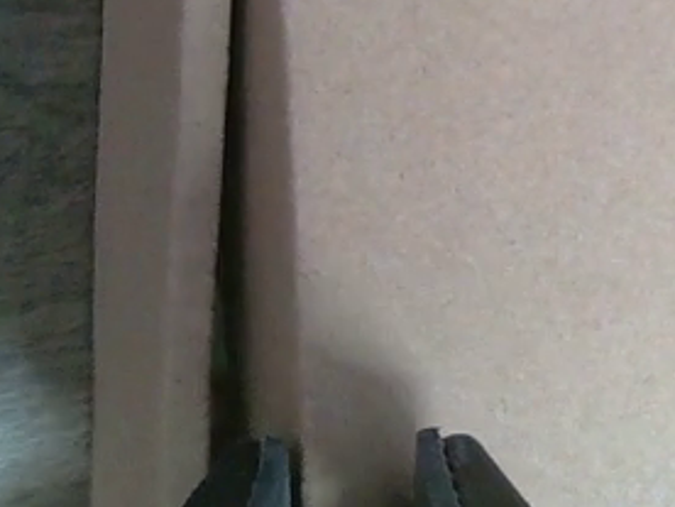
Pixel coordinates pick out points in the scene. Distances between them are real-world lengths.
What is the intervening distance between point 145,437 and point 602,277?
5.7 centimetres

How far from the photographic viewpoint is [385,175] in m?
0.103

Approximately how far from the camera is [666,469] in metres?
0.123

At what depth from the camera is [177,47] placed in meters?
0.100

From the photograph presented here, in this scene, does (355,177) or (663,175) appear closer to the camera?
(355,177)

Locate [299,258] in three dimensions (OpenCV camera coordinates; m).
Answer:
(-0.004, 0.000, 0.097)

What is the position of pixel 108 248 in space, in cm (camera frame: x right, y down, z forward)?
(-2.9, -0.1, 12.2)

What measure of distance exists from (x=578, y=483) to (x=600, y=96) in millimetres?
47

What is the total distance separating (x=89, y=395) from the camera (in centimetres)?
13.4

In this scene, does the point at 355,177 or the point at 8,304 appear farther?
the point at 8,304

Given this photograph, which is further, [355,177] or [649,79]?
[649,79]

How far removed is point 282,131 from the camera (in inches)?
3.88

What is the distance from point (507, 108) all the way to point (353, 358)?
0.117 feet

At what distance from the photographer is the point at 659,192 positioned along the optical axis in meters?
0.124

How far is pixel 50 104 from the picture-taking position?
0.397 ft

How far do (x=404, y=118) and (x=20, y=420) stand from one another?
0.216 ft

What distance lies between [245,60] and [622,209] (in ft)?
0.171

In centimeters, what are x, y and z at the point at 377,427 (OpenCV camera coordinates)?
(0.4, 1.7, 9.9)

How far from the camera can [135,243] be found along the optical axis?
0.368ft

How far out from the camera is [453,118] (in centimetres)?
10.8

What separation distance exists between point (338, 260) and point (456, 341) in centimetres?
1.7
